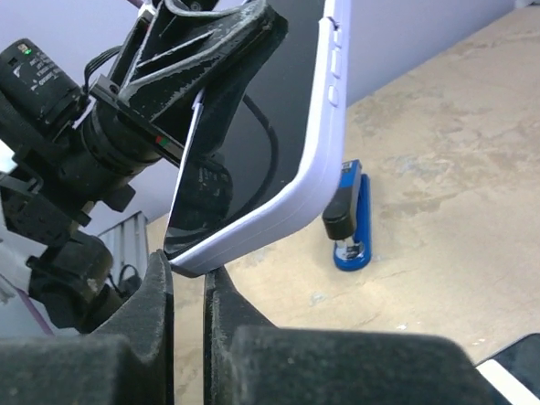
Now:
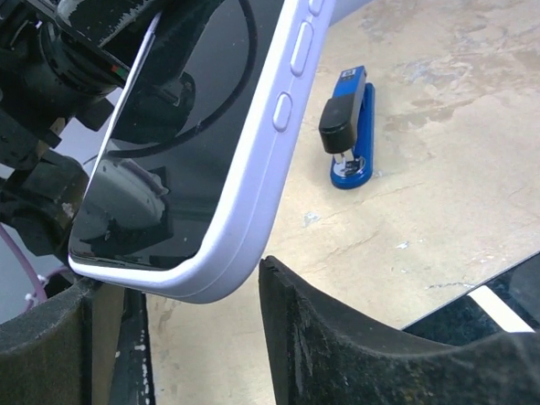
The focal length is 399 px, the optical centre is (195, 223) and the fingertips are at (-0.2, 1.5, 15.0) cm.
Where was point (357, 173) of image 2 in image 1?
[358, 256]
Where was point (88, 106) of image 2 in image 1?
[115, 189]
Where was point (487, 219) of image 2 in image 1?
[476, 304]
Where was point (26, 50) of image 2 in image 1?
[69, 143]
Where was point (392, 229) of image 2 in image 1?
[392, 311]
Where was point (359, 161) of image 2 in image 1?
[359, 246]
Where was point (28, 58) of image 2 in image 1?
[70, 149]
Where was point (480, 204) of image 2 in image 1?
[469, 290]
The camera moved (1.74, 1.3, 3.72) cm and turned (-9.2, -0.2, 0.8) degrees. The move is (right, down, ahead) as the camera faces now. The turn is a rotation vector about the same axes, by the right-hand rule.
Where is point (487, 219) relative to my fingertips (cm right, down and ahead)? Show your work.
In image 1: (476, 304)
Lens distortion: small, but the shift is too small to rely on once the turn is undone
Depth ≈ 27.2 cm
Right of the camera ≈ 20.2 cm
Down from the camera ≈ -0.2 cm
From the fingertips = (right, down, depth) − fingertips = (20.2, -0.2, 27.2) − (-0.2, 1.5, 15.0) = (20.4, -1.7, 12.2) cm
Between the fingers? no
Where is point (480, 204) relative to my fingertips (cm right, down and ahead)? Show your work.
In image 1: (469, 290)
Lens distortion: small
Corrected for the turn = (469, 290) rotated by (9.2, 0.2, -0.8) degrees = (468, 222)
Parallax in y = 222 − 204 = 18 px
Pixels from centre = 222 − 223 = -1 px
Depth = (focal length × move down − pixels from centre × move ahead) ÷ parallax = (399 × 1.3 − (-1) × 3.72) ÷ 18 = (518.7 − (-3.72)) ÷ 18 = 522.42 ÷ 18 = 29.0 cm
Right of the camera ≈ 21.0 cm
Down from the camera ≈ -1.4 cm
From the fingertips = (right, down, depth) − fingertips = (21.0, -1.4, 29.0) − (-0.2, 1.5, 15.0) = (21.2, -2.9, 14.0) cm
Between the fingers? no
